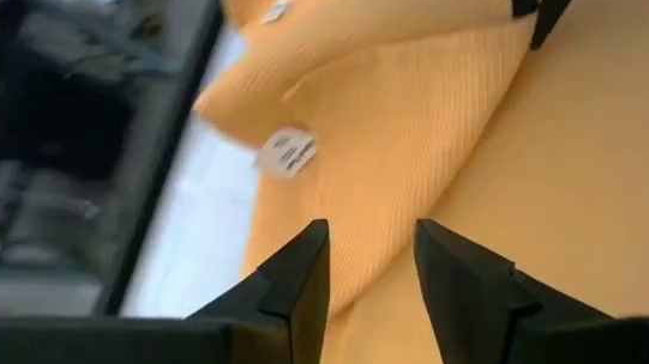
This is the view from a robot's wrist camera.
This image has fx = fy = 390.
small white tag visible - 1.
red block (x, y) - No red block in this image.
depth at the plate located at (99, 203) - Not in frame.
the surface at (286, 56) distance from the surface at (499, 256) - 0.171 metres.
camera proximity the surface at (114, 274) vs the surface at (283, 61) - The surface at (283, 61).
